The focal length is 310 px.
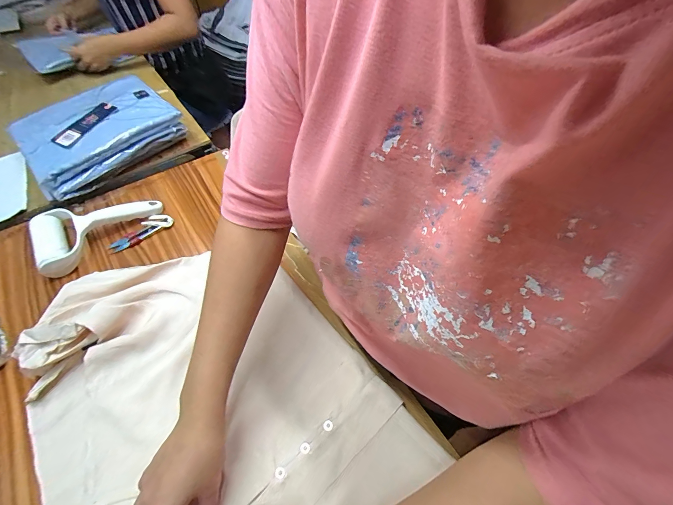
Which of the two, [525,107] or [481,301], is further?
[481,301]

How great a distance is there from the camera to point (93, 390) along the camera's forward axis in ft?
1.276

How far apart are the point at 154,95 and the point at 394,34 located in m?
0.668

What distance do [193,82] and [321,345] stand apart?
1.081m

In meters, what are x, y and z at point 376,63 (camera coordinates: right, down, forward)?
(0.020, -0.095, 0.157)

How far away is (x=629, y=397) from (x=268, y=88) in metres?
0.300

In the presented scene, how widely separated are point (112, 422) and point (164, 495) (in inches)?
5.86

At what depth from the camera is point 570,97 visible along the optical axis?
106 millimetres

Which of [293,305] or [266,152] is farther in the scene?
[293,305]

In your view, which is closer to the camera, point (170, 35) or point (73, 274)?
point (73, 274)

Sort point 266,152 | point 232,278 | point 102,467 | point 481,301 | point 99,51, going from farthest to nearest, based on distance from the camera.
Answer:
point 99,51
point 102,467
point 232,278
point 266,152
point 481,301

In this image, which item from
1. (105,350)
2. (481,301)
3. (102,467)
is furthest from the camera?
(105,350)

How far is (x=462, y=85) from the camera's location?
0.143m

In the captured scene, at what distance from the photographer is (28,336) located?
38.2 centimetres

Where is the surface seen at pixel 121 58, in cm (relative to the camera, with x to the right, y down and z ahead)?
(-59.8, -53.9, 86.9)

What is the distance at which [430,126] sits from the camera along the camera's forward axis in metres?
0.166

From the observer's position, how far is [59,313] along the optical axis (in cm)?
40.4

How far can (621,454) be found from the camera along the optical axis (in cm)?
17.5

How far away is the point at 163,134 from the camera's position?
2.006ft

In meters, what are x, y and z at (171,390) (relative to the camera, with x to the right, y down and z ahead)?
(-0.208, 0.174, 0.394)

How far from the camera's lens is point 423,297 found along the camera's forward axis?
0.660 ft

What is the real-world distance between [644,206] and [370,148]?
0.123 m

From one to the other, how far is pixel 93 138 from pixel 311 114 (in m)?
0.578
